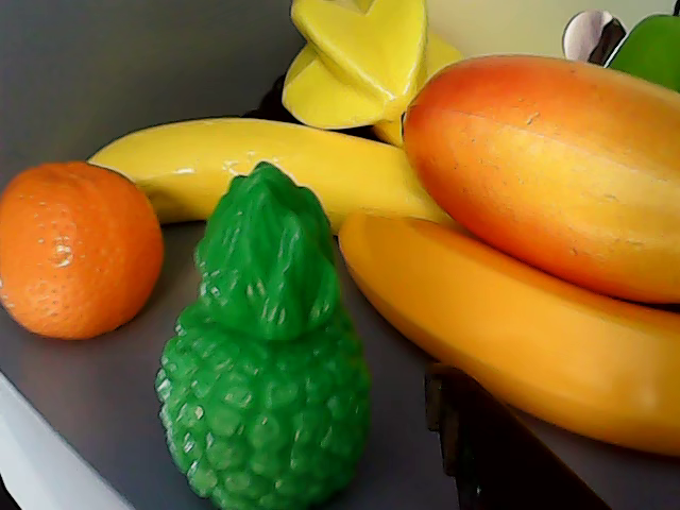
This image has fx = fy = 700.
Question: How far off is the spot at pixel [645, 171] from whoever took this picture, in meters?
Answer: It's about 0.149 m away.

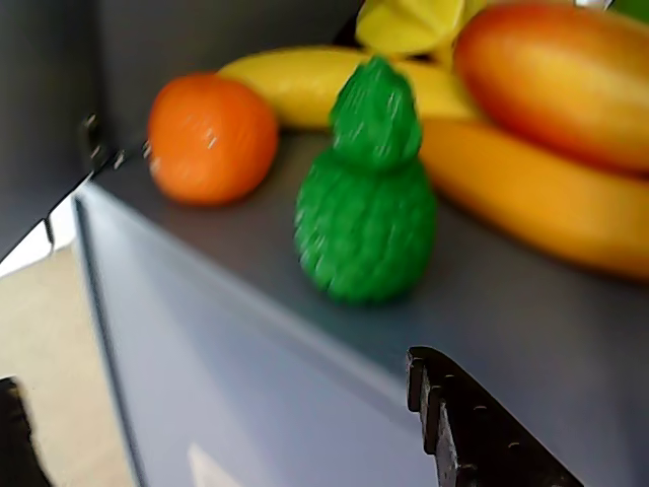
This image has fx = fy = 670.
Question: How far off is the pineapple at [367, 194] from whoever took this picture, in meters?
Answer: It's about 0.185 m away.

